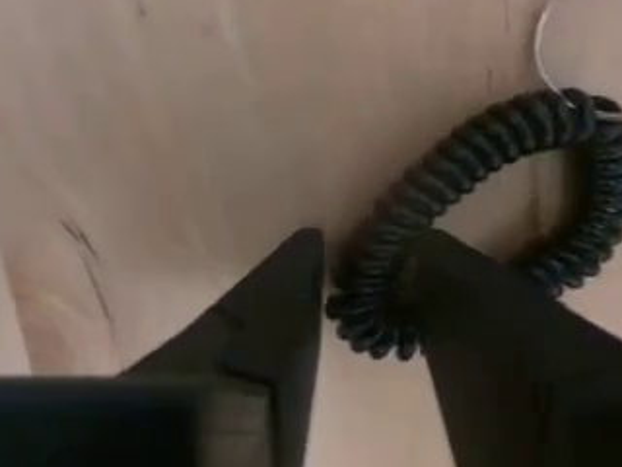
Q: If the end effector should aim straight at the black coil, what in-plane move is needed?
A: Right by 0.023 metres, up by 0.025 metres
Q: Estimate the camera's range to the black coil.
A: 0.097 metres
